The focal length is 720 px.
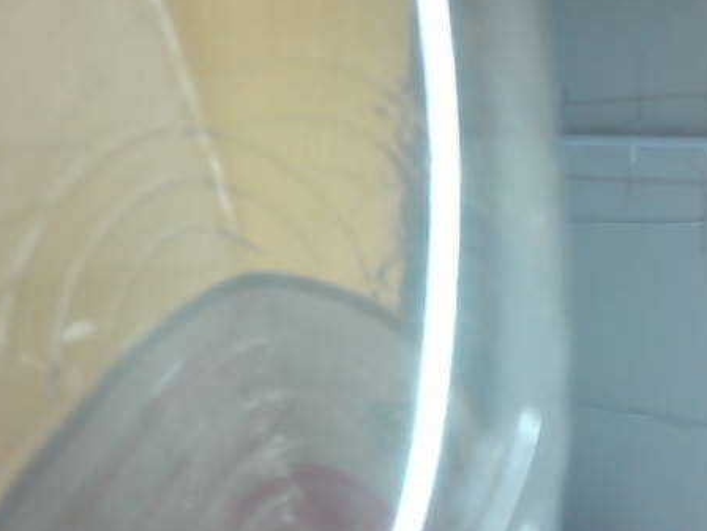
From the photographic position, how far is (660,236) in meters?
1.688

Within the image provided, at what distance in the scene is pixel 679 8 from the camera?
5.440 feet

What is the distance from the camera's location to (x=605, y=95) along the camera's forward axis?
5.634 feet

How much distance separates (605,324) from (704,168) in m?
0.422

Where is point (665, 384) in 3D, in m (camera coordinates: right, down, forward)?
(0.725, 0.277, 1.687)

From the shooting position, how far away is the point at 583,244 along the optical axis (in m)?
1.736

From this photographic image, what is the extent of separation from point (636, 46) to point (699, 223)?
1.436 ft

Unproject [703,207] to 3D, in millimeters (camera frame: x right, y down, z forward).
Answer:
(803, -133, 1663)

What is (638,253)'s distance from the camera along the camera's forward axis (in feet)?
5.582

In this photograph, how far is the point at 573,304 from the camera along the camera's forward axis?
174.1cm

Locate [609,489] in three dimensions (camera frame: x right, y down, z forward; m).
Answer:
(0.608, 0.530, 1.724)

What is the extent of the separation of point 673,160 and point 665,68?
21.3cm

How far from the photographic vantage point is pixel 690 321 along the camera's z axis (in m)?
1.673

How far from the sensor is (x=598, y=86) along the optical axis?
5.645ft

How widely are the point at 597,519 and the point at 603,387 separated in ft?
1.030

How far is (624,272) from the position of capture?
67.30 inches

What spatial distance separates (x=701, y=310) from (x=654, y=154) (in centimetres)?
37.7

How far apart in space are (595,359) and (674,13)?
0.822 meters
